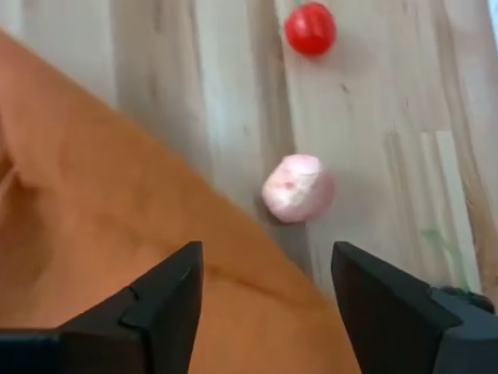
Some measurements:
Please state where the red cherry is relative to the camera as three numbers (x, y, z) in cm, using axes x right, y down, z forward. (3.3, -8.4, 16.9)
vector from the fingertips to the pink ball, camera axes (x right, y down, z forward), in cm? (1.5, -2.3, 4.4)
